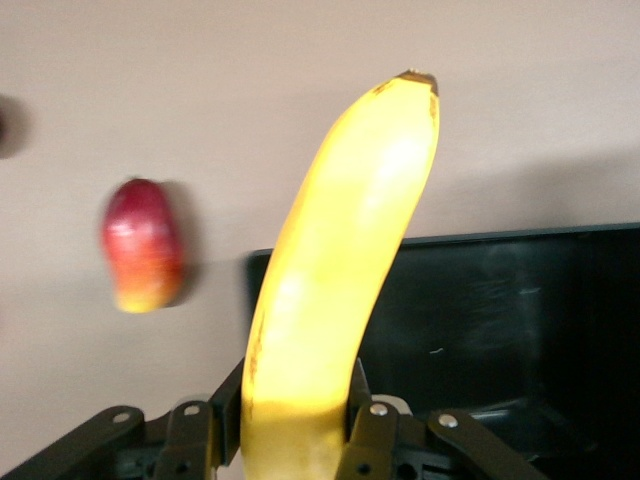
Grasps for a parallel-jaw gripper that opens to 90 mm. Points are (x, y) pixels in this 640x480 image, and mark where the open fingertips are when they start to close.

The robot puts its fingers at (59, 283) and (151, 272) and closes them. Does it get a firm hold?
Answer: No

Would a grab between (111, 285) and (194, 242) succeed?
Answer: Yes

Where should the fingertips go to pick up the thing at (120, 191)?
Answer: [[106, 265], [196, 245]]

